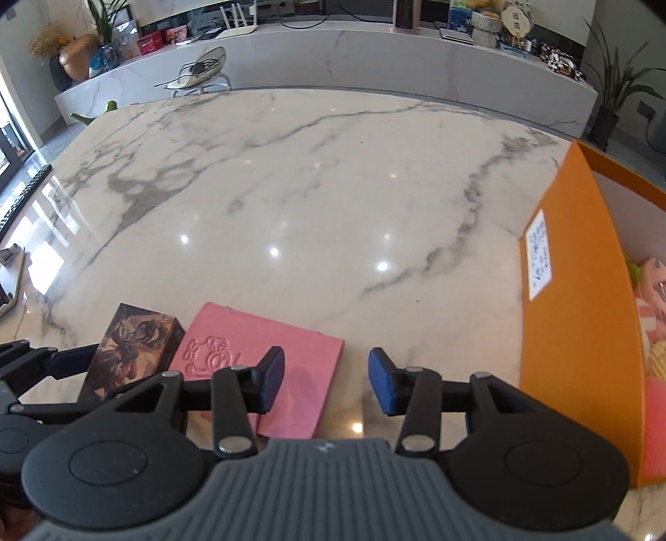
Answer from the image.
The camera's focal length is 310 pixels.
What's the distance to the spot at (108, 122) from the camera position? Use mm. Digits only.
464
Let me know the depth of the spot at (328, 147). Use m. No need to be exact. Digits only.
0.33
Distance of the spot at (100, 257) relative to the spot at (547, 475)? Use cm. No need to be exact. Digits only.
37
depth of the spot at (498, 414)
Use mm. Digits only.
64
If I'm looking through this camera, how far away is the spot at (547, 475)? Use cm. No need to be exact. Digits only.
4
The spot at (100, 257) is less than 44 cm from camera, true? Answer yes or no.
Yes.
